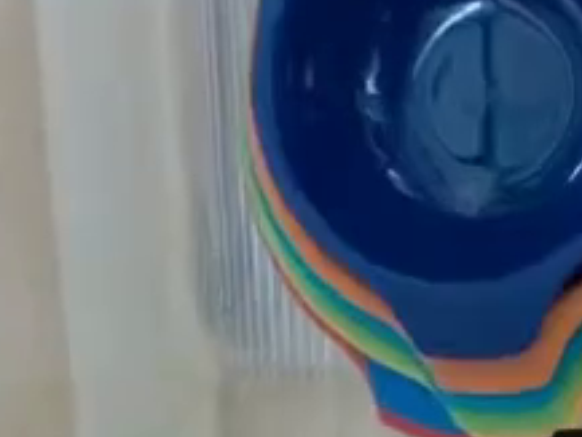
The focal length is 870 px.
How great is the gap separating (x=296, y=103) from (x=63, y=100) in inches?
4.20

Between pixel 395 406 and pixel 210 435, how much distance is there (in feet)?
0.319

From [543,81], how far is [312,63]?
0.119 ft

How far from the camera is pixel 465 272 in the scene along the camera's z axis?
13.0 centimetres

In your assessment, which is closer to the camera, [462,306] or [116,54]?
[462,306]

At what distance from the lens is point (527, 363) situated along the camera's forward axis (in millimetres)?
124

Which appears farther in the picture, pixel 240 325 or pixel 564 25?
pixel 240 325

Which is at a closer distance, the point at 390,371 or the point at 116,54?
the point at 390,371

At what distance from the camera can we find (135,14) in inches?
8.79

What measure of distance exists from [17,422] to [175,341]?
0.179ft

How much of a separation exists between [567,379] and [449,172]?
0.129 feet

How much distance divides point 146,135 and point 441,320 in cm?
11.4

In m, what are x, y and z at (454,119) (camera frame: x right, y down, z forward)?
(0.027, -0.016, 0.142)

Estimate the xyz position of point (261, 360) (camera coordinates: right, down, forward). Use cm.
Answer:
(-0.6, 3.4, 21.5)

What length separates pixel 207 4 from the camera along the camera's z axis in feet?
0.705

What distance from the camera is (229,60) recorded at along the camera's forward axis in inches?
8.40

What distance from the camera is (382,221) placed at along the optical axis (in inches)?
5.49

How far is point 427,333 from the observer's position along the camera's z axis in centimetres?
13.1

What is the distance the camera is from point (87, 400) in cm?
23.8

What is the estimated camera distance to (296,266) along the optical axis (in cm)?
14.1

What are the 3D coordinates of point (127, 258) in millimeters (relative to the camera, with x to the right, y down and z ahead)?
(-38, 11, 229)
